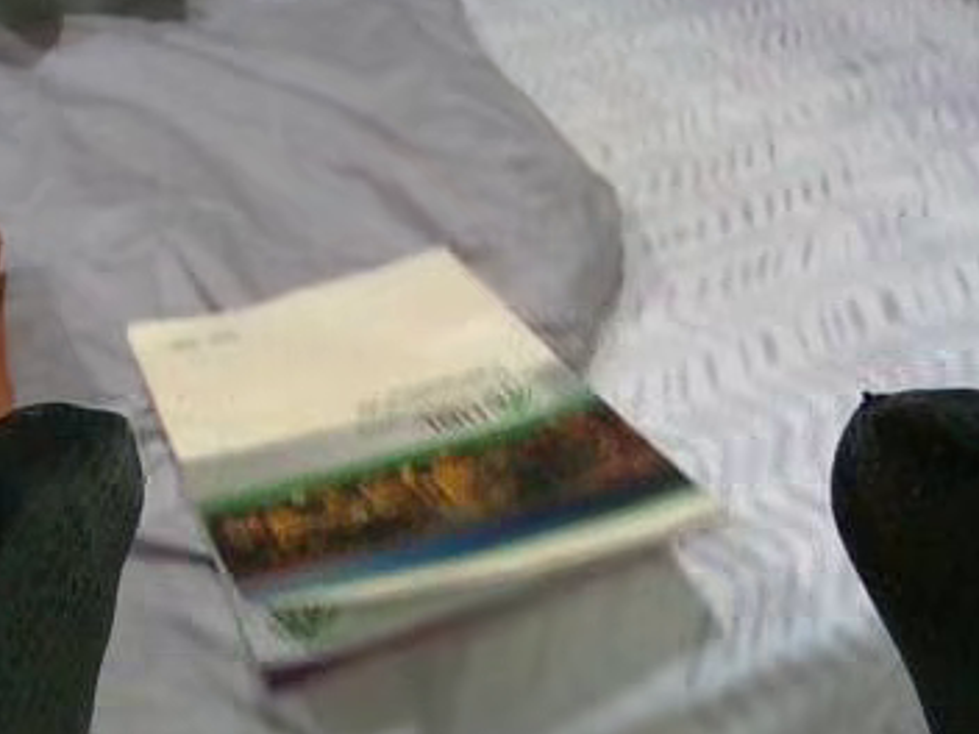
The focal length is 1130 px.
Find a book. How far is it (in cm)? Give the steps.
Position in the image: (390, 449)
Endpoints: (198, 508), (568, 369)
Size in pixels = √((568 - 198)² + (508 - 369)²) = 395 px
True size ≈ 19.6 cm
Distance from the camera = focal length × true size / size in pixels = 1130 × 19.6 / 395 = 56.1 cm
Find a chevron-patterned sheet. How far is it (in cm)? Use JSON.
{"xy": [891, 176], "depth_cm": 76.7}
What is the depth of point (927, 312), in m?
0.636
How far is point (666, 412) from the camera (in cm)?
59.6
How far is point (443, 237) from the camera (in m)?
0.725
